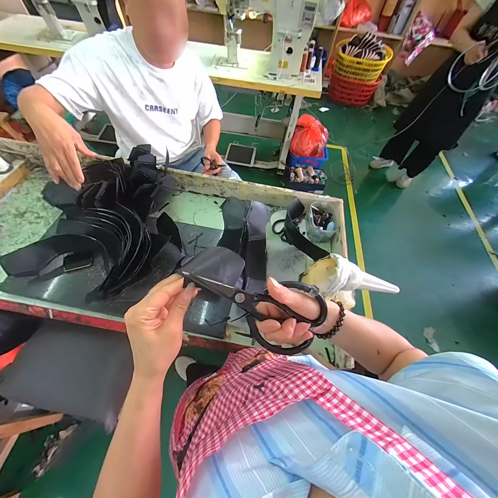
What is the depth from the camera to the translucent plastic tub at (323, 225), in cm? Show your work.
Opposite edges: (320, 202), (320, 243)
Actual size across the line of sight ≈ 14.5 cm
Size in pixels = 243 - 202 = 41 px
Focal length ≈ 220 px
Distance = focal length * actual size / size in pixels = 220 * 14.5 / 41 = 77.8 cm
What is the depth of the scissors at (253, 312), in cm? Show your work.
Opposite edges: (185, 283), (322, 296)
Actual size across the line of sight ≈ 18.0 cm
Size in pixels = sqrt((322 - 185)^2 + (296 - 283)^2) = 138 px
Distance = focal length * actual size / size in pixels = 220 * 18.0 / 138 = 28.7 cm
